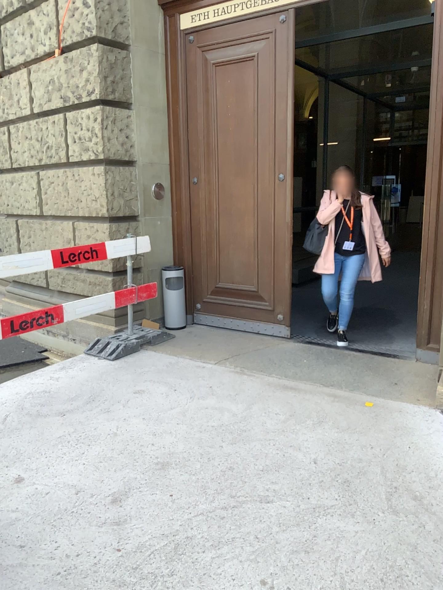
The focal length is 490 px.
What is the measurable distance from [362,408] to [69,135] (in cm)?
346

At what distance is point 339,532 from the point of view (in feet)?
6.88

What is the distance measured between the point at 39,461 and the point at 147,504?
0.75 m

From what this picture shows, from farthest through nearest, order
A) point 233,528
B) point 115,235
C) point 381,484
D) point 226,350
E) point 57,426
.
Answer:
point 115,235
point 226,350
point 57,426
point 381,484
point 233,528

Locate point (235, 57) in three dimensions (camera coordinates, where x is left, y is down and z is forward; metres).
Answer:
(-0.12, -2.10, 4.38)

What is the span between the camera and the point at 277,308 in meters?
4.61

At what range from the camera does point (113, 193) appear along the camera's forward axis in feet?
15.0

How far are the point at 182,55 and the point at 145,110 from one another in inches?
24.3

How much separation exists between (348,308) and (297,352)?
2.67 ft

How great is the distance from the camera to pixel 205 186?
4.80 m

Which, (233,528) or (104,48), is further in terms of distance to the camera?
(104,48)

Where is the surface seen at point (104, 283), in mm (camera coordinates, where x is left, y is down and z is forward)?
(1140, -94, 4723)

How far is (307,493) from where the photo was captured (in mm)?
2352

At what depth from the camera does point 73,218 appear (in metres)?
4.67

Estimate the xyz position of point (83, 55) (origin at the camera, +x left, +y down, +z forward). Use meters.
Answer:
(1.24, -2.12, 4.38)

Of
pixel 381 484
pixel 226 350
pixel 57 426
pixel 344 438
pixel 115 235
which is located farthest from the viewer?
pixel 115 235

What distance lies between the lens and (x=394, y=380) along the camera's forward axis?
11.6 feet

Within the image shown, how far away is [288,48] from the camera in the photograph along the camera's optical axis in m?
4.14

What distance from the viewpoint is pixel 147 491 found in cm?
241

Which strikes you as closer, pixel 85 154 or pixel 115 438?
pixel 115 438

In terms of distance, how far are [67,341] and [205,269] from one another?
4.94 feet

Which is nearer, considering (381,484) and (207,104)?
(381,484)

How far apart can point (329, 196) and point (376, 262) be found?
74cm
